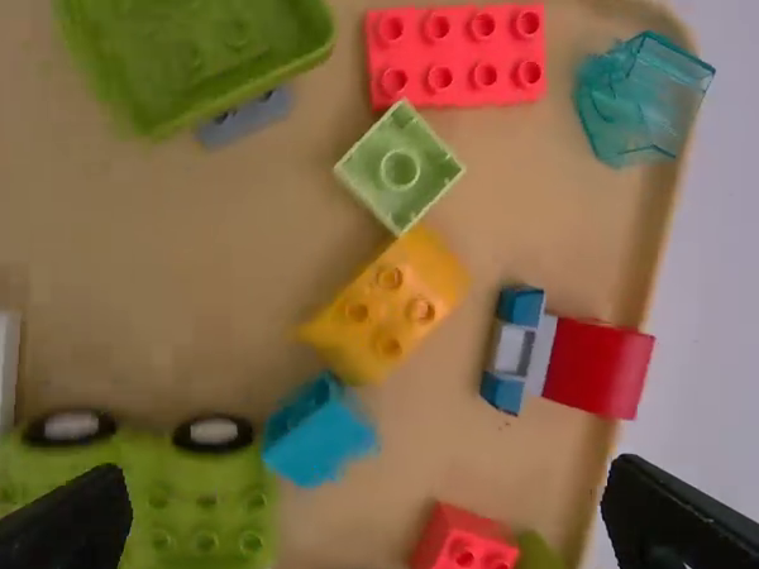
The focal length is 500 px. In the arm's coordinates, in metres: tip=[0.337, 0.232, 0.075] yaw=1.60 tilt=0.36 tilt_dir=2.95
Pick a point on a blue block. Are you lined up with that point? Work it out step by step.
Blue block: at (316, 434)
Spot straight below the gripper: (347, 377)
Gap right in the picture: about -0.011 m
Gap up in the picture: about -0.017 m
Picture right, in the arm's axes = (cos(yaw), sin(yaw)) = (cos(1.60), sin(1.60)) = (-0.029, 1.000)
Picture up, in the arm's axes = (-sin(yaw), cos(yaw)) = (-1.000, -0.029)
Move = gap right * picture right + gap up * picture up = -0.011 * (-0.029, 1.000) + (-0.017) * (-1.000, -0.029) = (0.017, -0.011) m
Target = tip + move = (0.337, 0.232) + (0.017, -0.011) = (0.354, 0.221) m
Distance to move = sqrt(0.017^2 + (-0.011)^2) = 0.02025 m
Lined up (within 0.02 m)? 0.02025 >= 0.02, so no
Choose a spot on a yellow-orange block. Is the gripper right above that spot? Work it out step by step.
Yellow-orange block: at (386, 307)
Spot straight below the gripper: (347, 377)
Gap right in the picture: about 0.014 m
Gap up in the picture: about 0.027 m
Picture right, in the arm's axes = (cos(yaw), sin(yaw)) = (cos(1.60), sin(1.60)) = (-0.029, 1.000)
Picture up, in the arm's axes = (-sin(yaw), cos(yaw)) = (-1.000, -0.029)
Move = gap right * picture right + gap up * picture up = 0.014 * (-0.029, 1.000) + 0.027 * (-1.000, -0.029) = (-0.027, 0.013) m
Target = tip + move = (0.337, 0.232) + (-0.027, 0.013) = (0.310, 0.245) m
Distance to move = sqrt((-0.027)^2 + 0.013^2) = 0.030 m
Lined up (within 0.02 m)? 0.030 >= 0.02, so no
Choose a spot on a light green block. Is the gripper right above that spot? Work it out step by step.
Light green block: at (401, 167)
Spot straight below the gripper: (347, 377)
Gap right in the picture: about 0.018 m
Gap up in the picture: about 0.074 m
Picture right, in the arm's axes = (cos(yaw), sin(yaw)) = (cos(1.60), sin(1.60)) = (-0.029, 1.000)
Picture up, in the arm's axes = (-sin(yaw), cos(yaw)) = (-1.000, -0.029)
Move = gap right * picture right + gap up * picture up = 0.018 * (-0.029, 1.000) + 0.074 * (-1.000, -0.029) = (-0.075, 0.016) m
Target = tip + move = (0.337, 0.232) + (-0.075, 0.016) = (0.262, 0.248) m
Distance to move = sqrt((-0.075)^2 + 0.016^2) = 0.077 m
Lined up (within 0.02 m)? 0.077 >= 0.02, so no
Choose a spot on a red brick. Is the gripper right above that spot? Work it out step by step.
Red brick: at (457, 53)
Spot straight below the gripper: (347, 377)
Gap right in the picture: about 0.039 m
Gap up in the picture: about 0.114 m
Picture right, in the arm's axes = (cos(yaw), sin(yaw)) = (cos(1.60), sin(1.60)) = (-0.029, 1.000)
Picture up, in the arm's axes = (-sin(yaw), cos(yaw)) = (-1.000, -0.029)
Move = gap right * picture right + gap up * picture up = 0.039 * (-0.029, 1.000) + 0.114 * (-1.000, -0.029) = (-0.115, 0.036) m
Target = tip + move = (0.337, 0.232) + (-0.115, 0.036) = (0.222, 0.268) m
Distance to move = sqrt((-0.115)^2 + 0.036^2) = 0.121 m
Lined up (within 0.02 m)? 0.121 >= 0.02, so no
